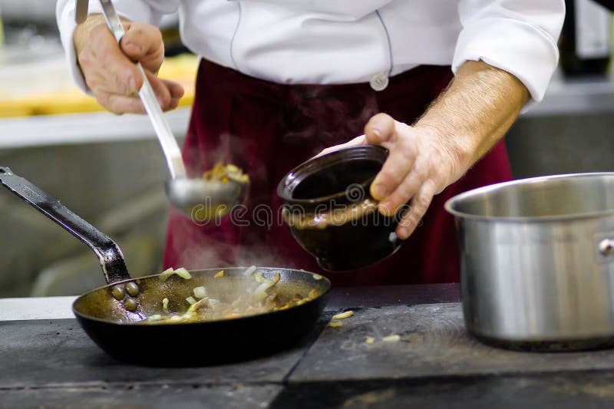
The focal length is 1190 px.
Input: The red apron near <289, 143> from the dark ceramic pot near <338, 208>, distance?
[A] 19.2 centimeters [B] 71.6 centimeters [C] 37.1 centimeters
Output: C
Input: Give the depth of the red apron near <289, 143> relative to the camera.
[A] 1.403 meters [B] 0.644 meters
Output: A
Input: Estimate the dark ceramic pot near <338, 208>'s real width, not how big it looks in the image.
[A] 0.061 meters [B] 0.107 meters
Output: B
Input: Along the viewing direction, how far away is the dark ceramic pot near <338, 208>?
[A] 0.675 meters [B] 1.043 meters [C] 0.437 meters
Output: B
